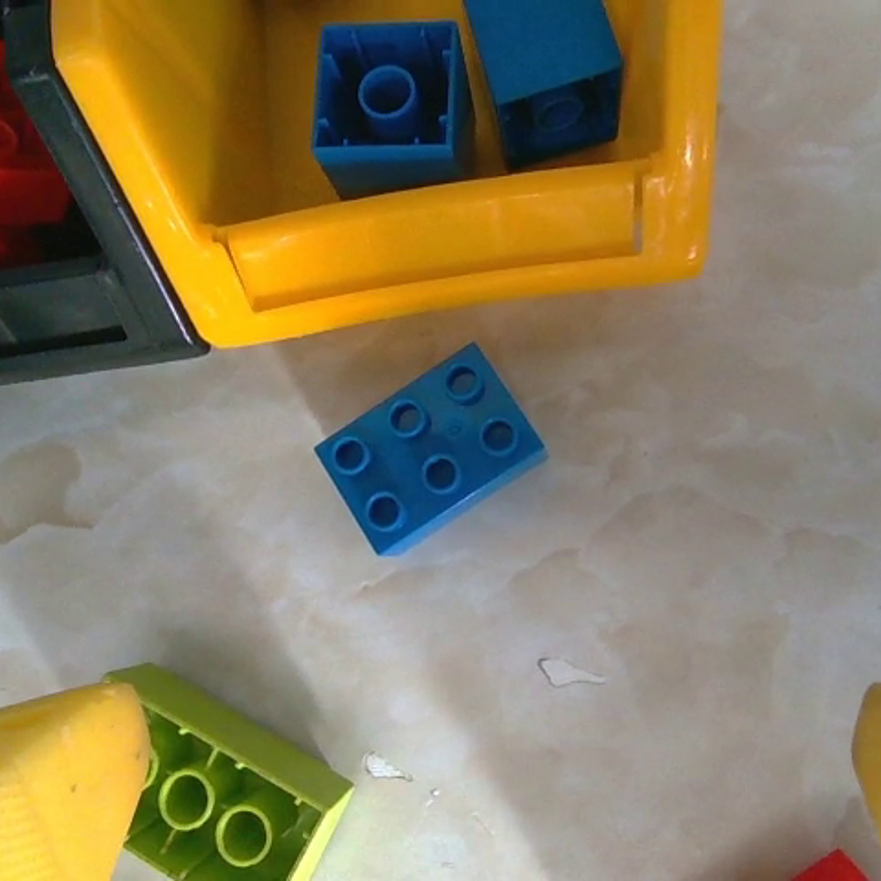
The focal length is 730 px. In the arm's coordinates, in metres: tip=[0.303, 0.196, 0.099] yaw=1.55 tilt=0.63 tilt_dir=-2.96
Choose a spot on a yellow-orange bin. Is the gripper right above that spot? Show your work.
Yellow-orange bin: pixel (193, 90)
Spot straight below the gripper: (550, 646)
Gap right in the picture ≈ -0.077 m
Gap up in the picture ≈ 0.126 m
Picture right, in the arm's axes = (cos(yaw), sin(yaw)) = (cos(1.55), sin(1.55)) = (0.021, 1.000)
Picture up, in the arm's axes = (-sin(yaw), cos(yaw)) = (-1.000, 0.021)
Move = gap right * picture right + gap up * picture up = -0.077 * (0.021, 1.000) + 0.126 * (-1.000, 0.021) = (-0.128, -0.074) m
Goal = tip + move = (0.303, 0.196) + (-0.128, -0.074) = (0.175, 0.122) m
Distance to move = sqrt((-0.128)^2 + (-0.074)^2) = 0.148 m
Lined up (within 0.02 m)? 0.148 >= 0.02, so no
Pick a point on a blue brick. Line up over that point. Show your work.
Blue brick: pixel (450, 439)
Spot straight below the gripper: (550, 646)
Gap right in the picture ≈ -0.022 m
Gap up in the picture ≈ 0.051 m
Picture right, in the arm's axes = (cos(yaw), sin(yaw)) = (cos(1.55), sin(1.55)) = (0.021, 1.000)
Picture up, in the arm's axes = (-sin(yaw), cos(yaw)) = (-1.000, 0.021)
Move = gap right * picture right + gap up * picture up = -0.022 * (0.021, 1.000) + 0.051 * (-1.000, 0.021) = (-0.051, -0.021) m
Goal = tip + move = (0.303, 0.196) + (-0.051, -0.021) = (0.252, 0.175) m
Distance to move = sqrt((-0.051)^2 + (-0.021)^2) = 0.055 m
Already lined up (within 0.02 m)? 0.055 >= 0.02, so no
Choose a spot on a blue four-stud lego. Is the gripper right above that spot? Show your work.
Blue four-stud lego: pixel (553, 59)
Spot straight below the gripper: (550, 646)
Gap right in the picture ≈ 0.005 m
Gap up in the picture ≈ 0.137 m
Picture right, in the arm's axes = (cos(yaw), sin(yaw)) = (cos(1.55), sin(1.55)) = (0.021, 1.000)
Picture up, in the arm's axes = (-sin(yaw), cos(yaw)) = (-1.000, 0.021)
Move = gap right * picture right + gap up * picture up = 0.005 * (0.021, 1.000) + 0.137 * (-1.000, 0.021) = (-0.137, 0.008) m
Goal = tip + move = (0.303, 0.196) + (-0.137, 0.008) = (0.166, 0.204) m
Distance to move = sqrt((-0.137)^2 + 0.008^2) = 0.137 m
Lined up (within 0.02 m)? 0.137 >= 0.02, so no
